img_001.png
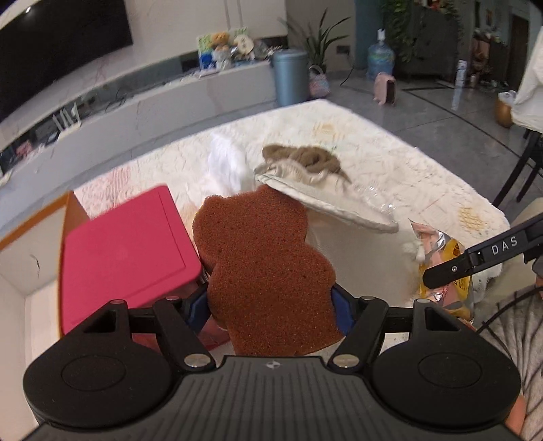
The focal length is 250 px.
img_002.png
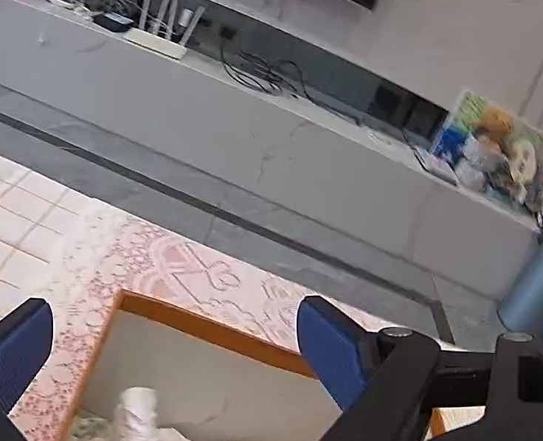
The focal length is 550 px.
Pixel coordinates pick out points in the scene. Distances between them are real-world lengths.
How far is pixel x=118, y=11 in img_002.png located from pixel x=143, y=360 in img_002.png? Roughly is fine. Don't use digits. One thousand seven hundred twenty millimetres
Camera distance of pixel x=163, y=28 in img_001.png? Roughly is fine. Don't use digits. One thousand two hundred twelve millimetres
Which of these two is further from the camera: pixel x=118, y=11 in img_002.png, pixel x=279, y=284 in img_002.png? Pixel x=118, y=11 in img_002.png
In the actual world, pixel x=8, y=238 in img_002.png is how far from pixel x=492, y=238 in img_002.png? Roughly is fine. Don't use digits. One thousand six hundred ninety-seven millimetres
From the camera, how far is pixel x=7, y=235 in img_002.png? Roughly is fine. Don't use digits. Four hundred sixty-two millimetres
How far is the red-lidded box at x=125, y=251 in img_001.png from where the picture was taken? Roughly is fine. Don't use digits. One hundred sixty-three millimetres
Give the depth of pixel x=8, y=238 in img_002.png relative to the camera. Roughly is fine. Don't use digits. Four hundred sixty-one millimetres
